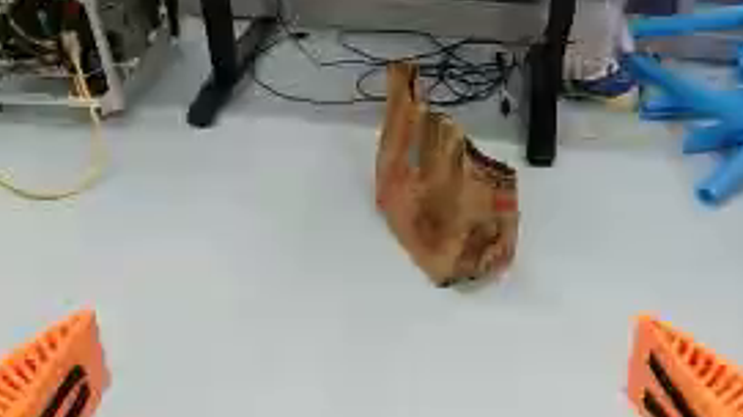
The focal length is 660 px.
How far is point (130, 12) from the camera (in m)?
1.745
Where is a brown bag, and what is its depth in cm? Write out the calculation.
Pixel: (445, 185)
Opposite edges: (381, 128), (508, 265)
Apparent size = sqrt((508 - 381)^2 + (265 - 128)^2) = 187 px
True size ≈ 38.4 cm
Distance = focal length * true size / apparent size = 660 * 38.4 / 187 = 135.5 cm
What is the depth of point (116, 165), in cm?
161.5
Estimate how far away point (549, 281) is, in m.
1.333
